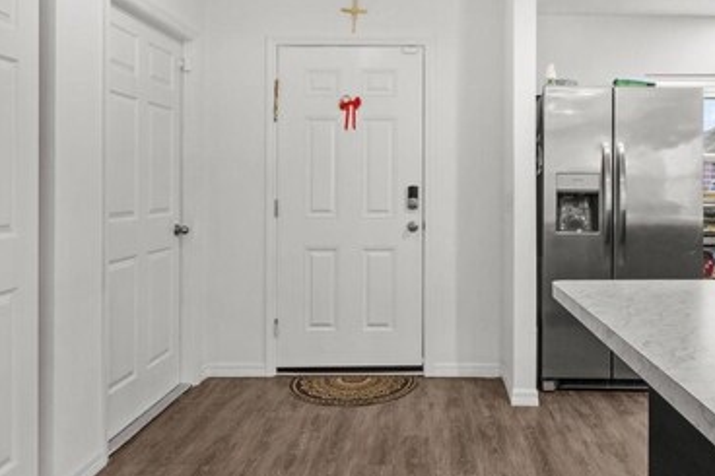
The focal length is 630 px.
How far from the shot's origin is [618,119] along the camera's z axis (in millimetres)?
3390

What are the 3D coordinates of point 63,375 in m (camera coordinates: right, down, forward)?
(-1.07, 0.50, 2.53)

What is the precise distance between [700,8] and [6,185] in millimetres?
4042

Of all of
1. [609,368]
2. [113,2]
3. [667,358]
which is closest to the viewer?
[667,358]

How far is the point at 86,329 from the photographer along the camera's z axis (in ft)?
8.78

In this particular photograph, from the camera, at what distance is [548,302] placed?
354 centimetres

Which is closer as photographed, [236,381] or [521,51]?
[521,51]

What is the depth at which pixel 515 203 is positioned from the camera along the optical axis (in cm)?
332

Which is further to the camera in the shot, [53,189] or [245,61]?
[245,61]

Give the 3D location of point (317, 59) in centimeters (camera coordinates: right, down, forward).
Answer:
(-24, -111, 386)

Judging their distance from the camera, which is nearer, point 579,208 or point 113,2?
point 113,2

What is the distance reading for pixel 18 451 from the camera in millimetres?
2349

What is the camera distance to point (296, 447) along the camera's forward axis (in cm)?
293

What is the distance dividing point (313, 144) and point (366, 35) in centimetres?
74

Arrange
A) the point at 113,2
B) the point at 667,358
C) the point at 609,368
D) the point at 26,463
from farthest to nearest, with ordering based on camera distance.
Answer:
1. the point at 609,368
2. the point at 113,2
3. the point at 26,463
4. the point at 667,358

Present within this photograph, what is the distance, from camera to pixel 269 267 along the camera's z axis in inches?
156

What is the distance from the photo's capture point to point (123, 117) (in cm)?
301

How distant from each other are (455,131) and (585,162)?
82 centimetres

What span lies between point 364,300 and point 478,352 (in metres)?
0.78

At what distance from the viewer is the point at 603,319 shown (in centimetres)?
117

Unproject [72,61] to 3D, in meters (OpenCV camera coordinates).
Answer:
(-1.07, -0.68, 2.50)

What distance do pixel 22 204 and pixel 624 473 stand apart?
2.48 meters

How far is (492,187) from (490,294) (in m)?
0.66
